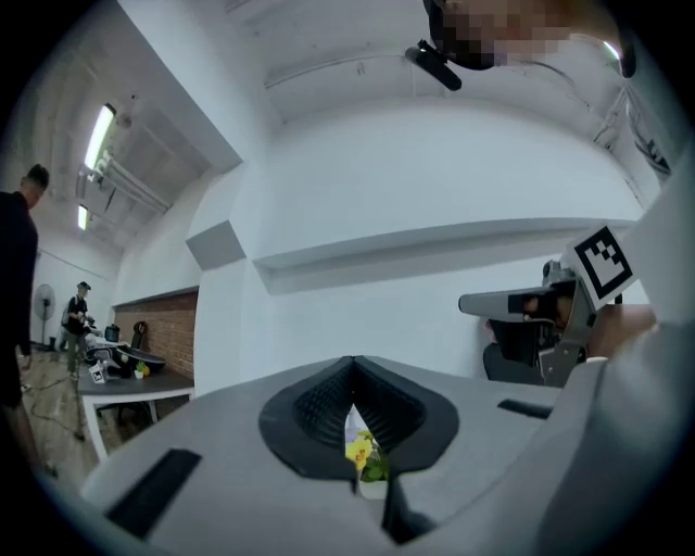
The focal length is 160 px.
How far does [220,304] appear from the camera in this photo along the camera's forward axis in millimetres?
688

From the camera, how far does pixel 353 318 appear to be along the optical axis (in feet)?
2.396

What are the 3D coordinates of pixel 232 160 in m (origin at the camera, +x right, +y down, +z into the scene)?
(-0.748, -0.752, 0.792)

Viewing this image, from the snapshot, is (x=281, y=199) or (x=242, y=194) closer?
(x=242, y=194)

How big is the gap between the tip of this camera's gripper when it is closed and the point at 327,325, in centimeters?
66.9

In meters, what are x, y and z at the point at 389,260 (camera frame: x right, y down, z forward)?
(0.193, -0.081, 0.778)

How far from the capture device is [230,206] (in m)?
0.664

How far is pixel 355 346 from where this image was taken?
69.0cm

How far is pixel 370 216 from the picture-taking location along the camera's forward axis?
2.249 ft

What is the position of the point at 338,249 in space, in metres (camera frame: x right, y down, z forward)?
(-0.051, -0.127, 0.746)

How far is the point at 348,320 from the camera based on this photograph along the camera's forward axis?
0.733m

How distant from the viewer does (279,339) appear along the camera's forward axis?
0.774 m

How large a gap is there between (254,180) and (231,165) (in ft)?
0.890

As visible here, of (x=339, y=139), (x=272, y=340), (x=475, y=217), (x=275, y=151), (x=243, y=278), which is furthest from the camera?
(x=275, y=151)

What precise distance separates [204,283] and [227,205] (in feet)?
1.531

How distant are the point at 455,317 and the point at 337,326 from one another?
53.2 cm

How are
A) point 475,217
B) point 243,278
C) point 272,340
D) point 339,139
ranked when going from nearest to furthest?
point 475,217, point 243,278, point 272,340, point 339,139

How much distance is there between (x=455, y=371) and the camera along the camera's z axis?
1.850ft

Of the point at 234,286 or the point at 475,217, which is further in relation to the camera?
the point at 234,286

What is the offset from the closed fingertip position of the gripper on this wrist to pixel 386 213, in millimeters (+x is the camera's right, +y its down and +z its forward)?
(151, -328, 565)

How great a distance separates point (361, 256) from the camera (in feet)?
2.667

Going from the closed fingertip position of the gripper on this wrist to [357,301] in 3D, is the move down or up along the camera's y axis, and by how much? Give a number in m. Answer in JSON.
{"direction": "down", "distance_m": 0.061}

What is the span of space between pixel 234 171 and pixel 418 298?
1.304 m

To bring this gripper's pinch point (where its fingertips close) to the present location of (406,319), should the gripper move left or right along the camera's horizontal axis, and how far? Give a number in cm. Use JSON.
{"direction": "right", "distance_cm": 24.2}

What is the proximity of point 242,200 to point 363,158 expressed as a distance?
2.323ft

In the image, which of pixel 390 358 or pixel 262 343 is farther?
pixel 262 343

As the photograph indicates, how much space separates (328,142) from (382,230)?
0.869 meters
